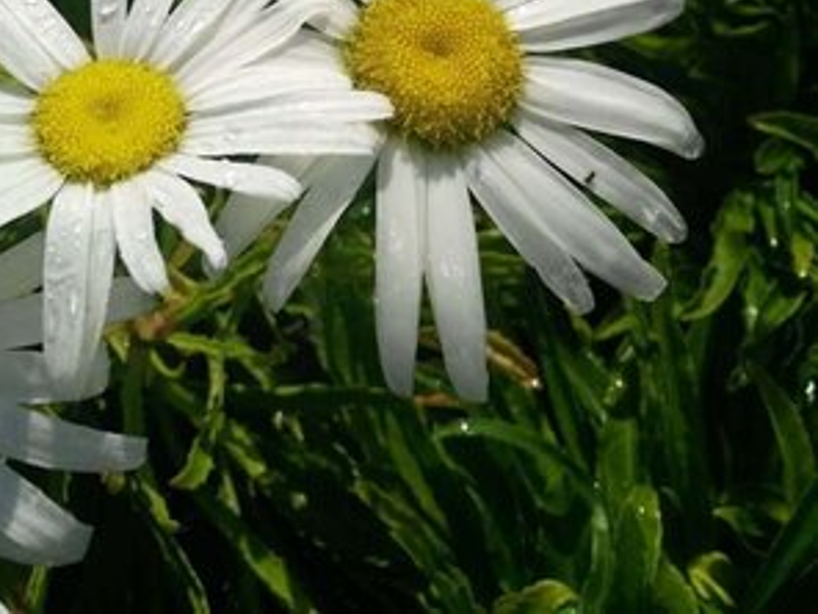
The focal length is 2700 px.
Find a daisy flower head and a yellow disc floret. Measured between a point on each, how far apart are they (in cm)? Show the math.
Daisy flower head: pixel (479, 100), depth ≈ 34.4 cm
Yellow disc floret: pixel (438, 62), depth ≈ 34.5 cm
Gap in the image plane ≈ 0.7 cm
Depth gap = 34.5 - 34.4 = 0.1 cm
Straight-line distance = sqrt(gap in the image plane^2 + depth gap^2) = sqrt(0.7^2 + 0.1^2) = 0.7 cm
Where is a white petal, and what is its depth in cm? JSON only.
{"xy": [399, 261], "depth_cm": 33.8}
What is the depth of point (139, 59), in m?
0.345
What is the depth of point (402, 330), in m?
0.337
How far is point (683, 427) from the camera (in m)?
0.400
